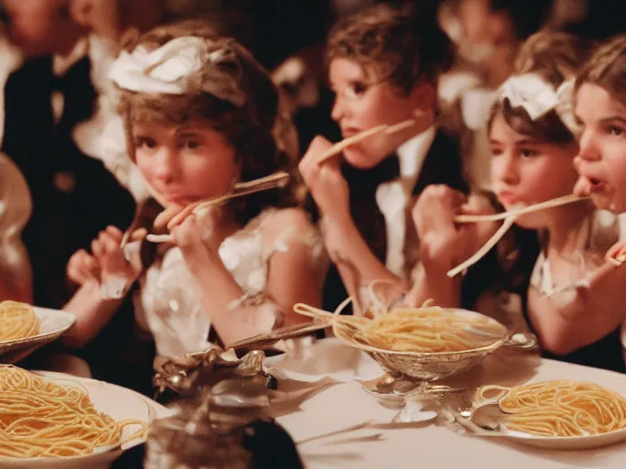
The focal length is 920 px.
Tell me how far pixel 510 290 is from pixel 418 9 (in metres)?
0.80

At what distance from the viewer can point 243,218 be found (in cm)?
269

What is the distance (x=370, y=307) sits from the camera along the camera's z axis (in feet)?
8.51

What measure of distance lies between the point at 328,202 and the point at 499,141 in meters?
0.54

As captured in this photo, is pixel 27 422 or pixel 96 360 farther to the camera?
pixel 96 360

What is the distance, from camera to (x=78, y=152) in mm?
2853

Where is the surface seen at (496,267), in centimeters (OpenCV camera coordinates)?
(49, 9, 244)

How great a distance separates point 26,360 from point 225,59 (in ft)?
3.46

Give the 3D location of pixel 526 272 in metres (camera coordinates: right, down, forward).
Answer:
(0.57, 0.10, 2.40)

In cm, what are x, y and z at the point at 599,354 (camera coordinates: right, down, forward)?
(73, 30, 227)

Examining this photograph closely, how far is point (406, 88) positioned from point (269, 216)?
55 cm

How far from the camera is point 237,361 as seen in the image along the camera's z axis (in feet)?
6.21

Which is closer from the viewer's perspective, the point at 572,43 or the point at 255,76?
the point at 572,43

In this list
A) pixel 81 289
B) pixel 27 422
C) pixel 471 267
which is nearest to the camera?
pixel 27 422

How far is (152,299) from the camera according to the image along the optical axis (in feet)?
9.28

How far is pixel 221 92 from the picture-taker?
2.63 m

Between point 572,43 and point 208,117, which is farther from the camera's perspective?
point 208,117

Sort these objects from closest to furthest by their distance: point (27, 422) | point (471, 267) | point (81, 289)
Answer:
point (27, 422) → point (471, 267) → point (81, 289)

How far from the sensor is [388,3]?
248 centimetres

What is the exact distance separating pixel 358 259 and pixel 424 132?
41cm

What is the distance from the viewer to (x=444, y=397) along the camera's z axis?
193 cm

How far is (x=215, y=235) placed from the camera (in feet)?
8.85

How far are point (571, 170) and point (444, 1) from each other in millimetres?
578
